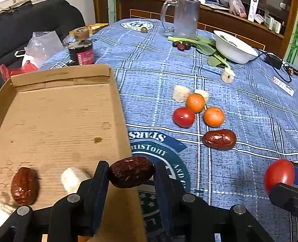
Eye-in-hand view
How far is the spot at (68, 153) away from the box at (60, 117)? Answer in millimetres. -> 70 mm
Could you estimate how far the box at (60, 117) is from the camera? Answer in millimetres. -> 236 mm
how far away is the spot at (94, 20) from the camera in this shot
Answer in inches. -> 57.8 in
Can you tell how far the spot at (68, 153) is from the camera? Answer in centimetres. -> 19.5 cm
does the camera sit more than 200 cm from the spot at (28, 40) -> no
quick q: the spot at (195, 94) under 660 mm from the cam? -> yes
